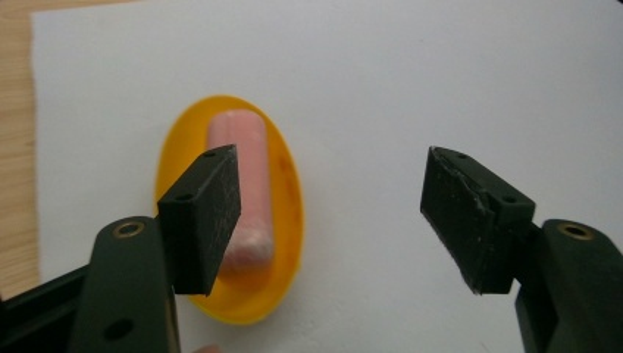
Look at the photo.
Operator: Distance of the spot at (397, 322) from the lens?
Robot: Around 0.191 m.
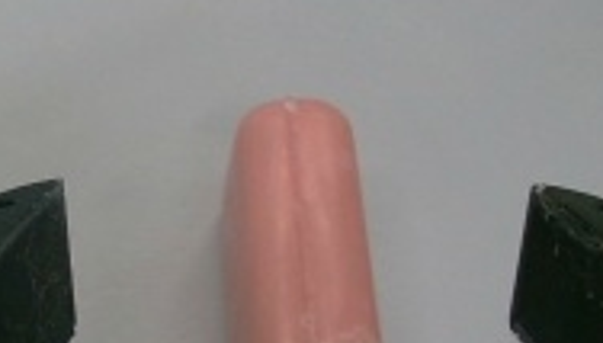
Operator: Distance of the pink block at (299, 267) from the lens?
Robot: Around 0.149 m.
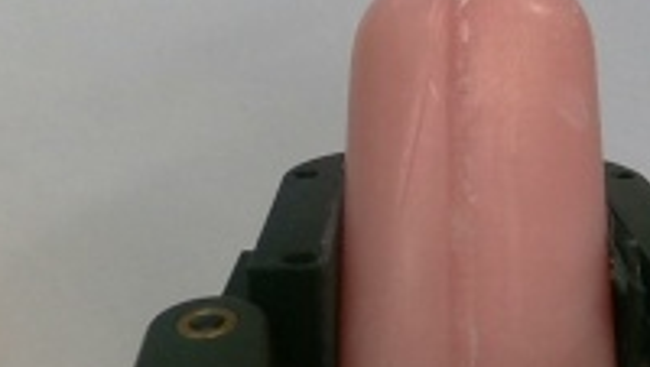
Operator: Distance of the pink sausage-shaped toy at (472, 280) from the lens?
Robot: Around 0.077 m.
